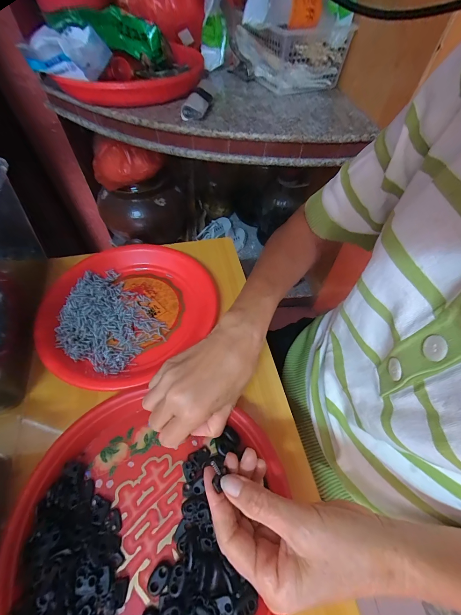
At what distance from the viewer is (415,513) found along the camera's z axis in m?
0.26

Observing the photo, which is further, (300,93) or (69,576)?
(300,93)

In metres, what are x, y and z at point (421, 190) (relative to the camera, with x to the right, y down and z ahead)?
(0.150, -0.092, 0.207)

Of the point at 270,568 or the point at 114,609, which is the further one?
the point at 114,609

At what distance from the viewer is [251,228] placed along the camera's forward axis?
1.14 meters

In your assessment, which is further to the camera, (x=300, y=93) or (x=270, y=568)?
(x=300, y=93)

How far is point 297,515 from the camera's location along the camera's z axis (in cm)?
17.7

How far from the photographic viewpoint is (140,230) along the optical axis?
85.8 cm

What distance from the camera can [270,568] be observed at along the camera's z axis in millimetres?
170

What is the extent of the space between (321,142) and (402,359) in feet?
1.64

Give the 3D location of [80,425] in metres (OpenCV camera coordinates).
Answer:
(-0.154, 0.121, 0.270)

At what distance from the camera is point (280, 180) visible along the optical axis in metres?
0.96

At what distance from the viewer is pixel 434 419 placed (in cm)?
17.6

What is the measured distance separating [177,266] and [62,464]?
285mm

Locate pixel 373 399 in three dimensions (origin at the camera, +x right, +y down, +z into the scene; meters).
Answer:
(0.129, 0.083, 0.238)

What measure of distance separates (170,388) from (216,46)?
904 mm

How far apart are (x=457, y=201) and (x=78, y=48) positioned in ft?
2.14

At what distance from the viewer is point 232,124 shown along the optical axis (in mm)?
544

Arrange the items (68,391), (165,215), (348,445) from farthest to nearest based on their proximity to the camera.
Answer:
(165,215), (68,391), (348,445)

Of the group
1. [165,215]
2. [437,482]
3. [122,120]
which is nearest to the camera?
[437,482]

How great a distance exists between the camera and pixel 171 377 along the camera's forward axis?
236 millimetres

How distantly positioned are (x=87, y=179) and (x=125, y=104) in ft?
1.26

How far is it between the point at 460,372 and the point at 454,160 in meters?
0.15
